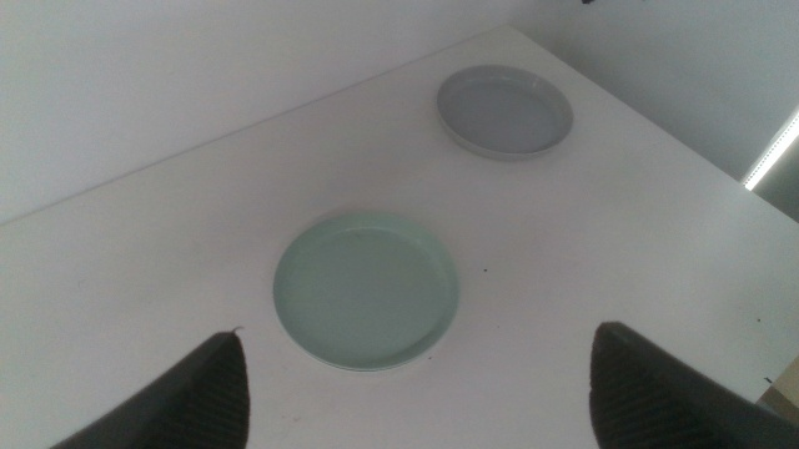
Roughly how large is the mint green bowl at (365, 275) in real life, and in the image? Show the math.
True span ≈ 18.5 cm
Opposite edges: (274, 291), (457, 291)
Apparent span = 457 − 274 = 183 px
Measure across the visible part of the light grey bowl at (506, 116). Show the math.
True span ≈ 18.0 cm
Opposite edges: (438, 112), (572, 112)
Apparent span = 572 − 438 = 134 px
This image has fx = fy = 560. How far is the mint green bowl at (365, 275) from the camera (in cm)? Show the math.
Depth = focal length × true span / apparent span = 560 × 18.5 / 183 = 56.6 cm
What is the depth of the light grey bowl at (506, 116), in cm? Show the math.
Depth = focal length × true span / apparent span = 560 × 18.0 / 134 = 75.2 cm
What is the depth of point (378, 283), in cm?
58.4
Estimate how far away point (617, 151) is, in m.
0.74
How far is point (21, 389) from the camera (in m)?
0.50
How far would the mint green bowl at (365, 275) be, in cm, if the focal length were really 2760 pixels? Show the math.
Depth = focal length × true span / apparent span = 2760 × 18.5 / 183 = 279.0 cm
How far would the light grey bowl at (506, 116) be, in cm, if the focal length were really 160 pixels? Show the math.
Depth = focal length × true span / apparent span = 160 × 18.0 / 134 = 21.5 cm
